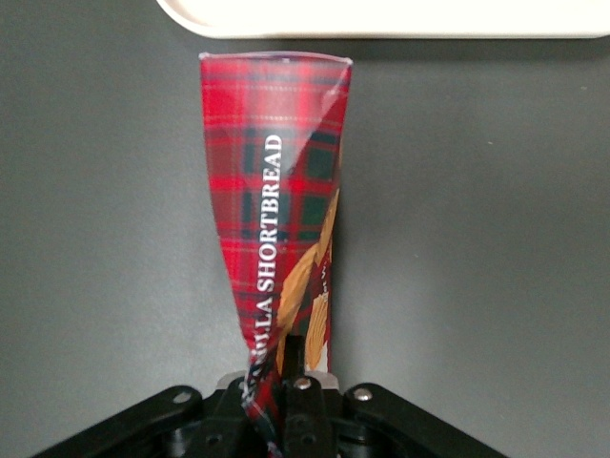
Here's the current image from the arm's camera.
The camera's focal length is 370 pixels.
Q1. For this image, determine the depth of the red cookie box @ 277,210. Give it in millimeters. Number only.
A1. 93

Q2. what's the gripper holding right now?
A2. it's gripping a red plaid shortbread package.

Q3. What's the distance to pixel 272,274 from the camera position? Give it in millimeters. Number only.
A3. 95

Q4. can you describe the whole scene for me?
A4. a black gripper at the bottom has hold of a red and green plaid package with white shortbread lettering and pictures of biscuits. behind it is a plain dark grey surface. the edge of a cream-colored, rounded tray-like object shows at the top.

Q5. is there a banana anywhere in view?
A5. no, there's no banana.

Q6. Compute the depth of the tray @ 381,16 in camera coordinates. Give it in millimeters. Number only.
A6. 194

